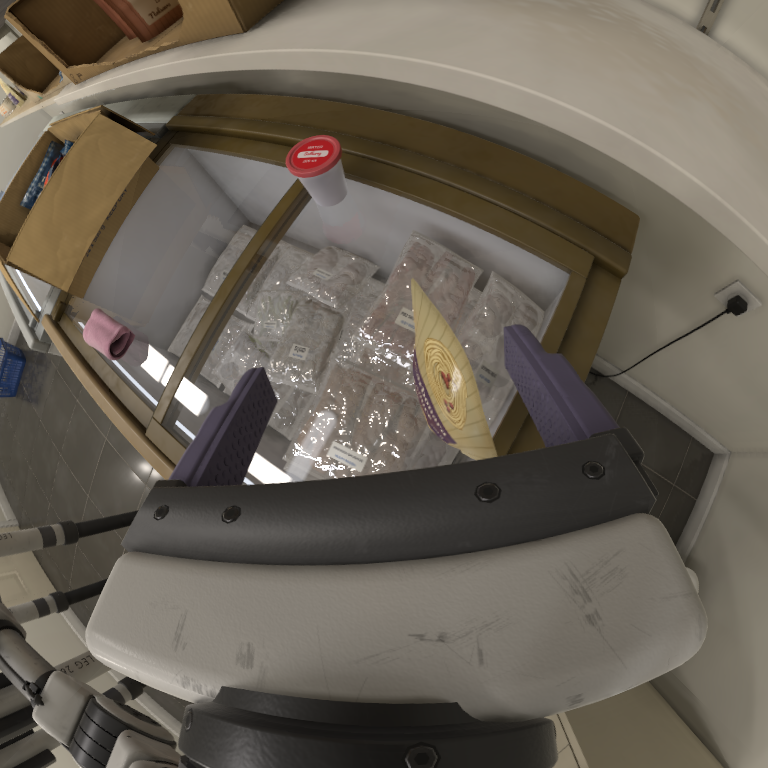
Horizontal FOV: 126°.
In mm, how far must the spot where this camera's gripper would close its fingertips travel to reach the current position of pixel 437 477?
94

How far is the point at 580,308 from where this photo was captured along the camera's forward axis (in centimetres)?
39.1

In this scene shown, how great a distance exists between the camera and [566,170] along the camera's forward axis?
49.5 centimetres

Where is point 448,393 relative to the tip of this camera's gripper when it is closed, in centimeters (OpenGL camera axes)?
(4.8, -1.5, -10.3)

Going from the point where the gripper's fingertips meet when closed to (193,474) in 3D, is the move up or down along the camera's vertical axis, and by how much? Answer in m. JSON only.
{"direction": "down", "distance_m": 0.036}

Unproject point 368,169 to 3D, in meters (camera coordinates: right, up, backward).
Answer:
(-0.023, 0.314, -0.446)

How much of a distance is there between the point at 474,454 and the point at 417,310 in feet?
0.39

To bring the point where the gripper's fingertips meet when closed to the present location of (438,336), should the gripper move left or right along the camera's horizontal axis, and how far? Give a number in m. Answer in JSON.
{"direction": "right", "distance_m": 0.038}

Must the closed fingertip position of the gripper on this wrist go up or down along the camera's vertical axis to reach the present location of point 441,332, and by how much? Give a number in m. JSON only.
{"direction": "up", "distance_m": 0.027}

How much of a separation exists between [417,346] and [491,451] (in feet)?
0.40

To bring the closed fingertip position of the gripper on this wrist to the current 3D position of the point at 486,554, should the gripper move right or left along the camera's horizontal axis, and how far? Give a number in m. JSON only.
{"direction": "right", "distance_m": 0.016}

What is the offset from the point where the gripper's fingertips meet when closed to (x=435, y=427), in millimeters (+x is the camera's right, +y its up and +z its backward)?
(50, -51, -184)

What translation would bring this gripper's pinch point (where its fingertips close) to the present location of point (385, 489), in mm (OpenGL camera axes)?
(1, -28, 89)

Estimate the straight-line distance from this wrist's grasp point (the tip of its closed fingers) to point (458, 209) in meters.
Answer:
0.36

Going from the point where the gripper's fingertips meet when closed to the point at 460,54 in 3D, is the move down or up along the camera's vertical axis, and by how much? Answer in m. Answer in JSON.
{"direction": "up", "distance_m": 0.172}

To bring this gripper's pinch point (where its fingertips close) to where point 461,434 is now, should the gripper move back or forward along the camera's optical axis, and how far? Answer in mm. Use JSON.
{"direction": "forward", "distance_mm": 107}

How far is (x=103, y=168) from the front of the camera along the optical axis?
389 millimetres

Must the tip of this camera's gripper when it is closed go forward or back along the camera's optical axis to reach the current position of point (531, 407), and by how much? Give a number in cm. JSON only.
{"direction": "back", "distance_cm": 3.5}

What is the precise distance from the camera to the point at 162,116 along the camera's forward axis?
0.58 meters

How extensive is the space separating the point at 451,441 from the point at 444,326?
0.12 meters
